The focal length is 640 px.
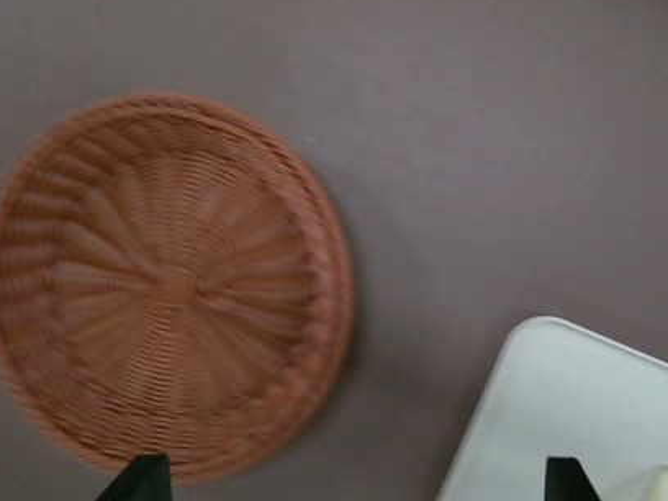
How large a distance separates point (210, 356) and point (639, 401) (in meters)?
0.35

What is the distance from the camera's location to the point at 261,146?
469 mm

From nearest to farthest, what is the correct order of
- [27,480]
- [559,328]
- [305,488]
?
1. [559,328]
2. [305,488]
3. [27,480]

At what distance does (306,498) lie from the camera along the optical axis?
0.53m

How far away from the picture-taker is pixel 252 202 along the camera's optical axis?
517 millimetres

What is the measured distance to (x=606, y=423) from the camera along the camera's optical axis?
483 mm

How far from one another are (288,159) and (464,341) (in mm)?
198

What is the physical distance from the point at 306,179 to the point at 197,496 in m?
0.29

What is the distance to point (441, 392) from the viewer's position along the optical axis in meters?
0.51

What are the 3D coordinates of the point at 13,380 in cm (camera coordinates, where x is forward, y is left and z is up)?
(52.4, 24.7, -10.2)

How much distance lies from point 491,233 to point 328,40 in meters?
0.20

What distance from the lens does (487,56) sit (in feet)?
1.62

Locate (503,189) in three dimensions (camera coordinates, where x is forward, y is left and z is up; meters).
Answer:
(0.494, -0.135, 0.049)

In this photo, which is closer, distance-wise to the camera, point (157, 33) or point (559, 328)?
point (559, 328)

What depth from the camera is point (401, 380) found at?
513mm

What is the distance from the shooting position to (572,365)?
48.6 centimetres

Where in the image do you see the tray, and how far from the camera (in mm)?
(546,408), 491 mm

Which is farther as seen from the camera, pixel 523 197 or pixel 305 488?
pixel 305 488
